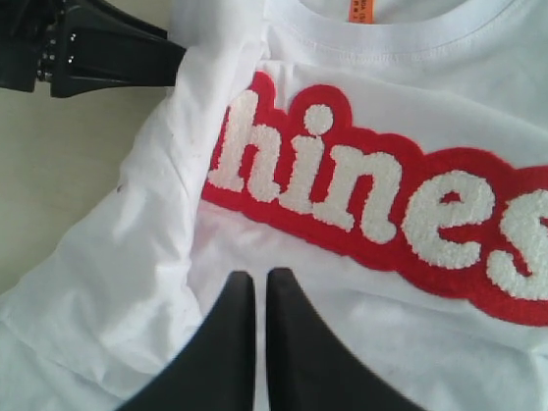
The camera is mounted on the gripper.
- point (416,56) distance from the red lettering at (386,197): 8.8 cm
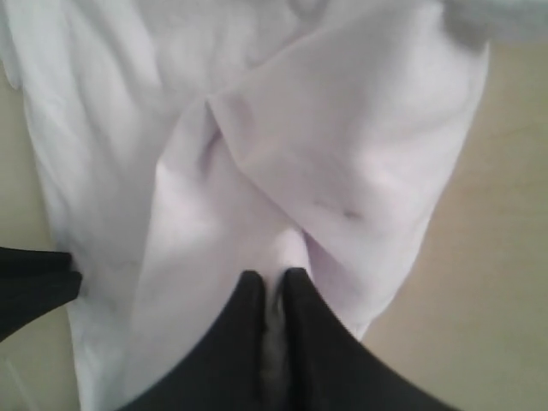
- the shirt at (291,170) distance from point (518,329): 9.6 cm
